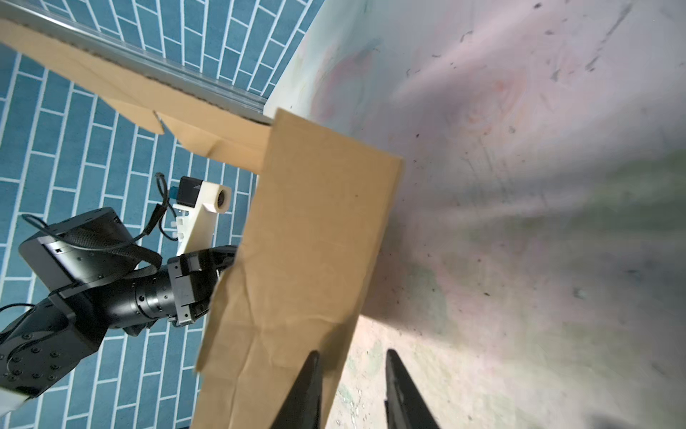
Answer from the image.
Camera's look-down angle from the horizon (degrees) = 32 deg
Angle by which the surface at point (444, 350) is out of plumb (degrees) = 90 deg
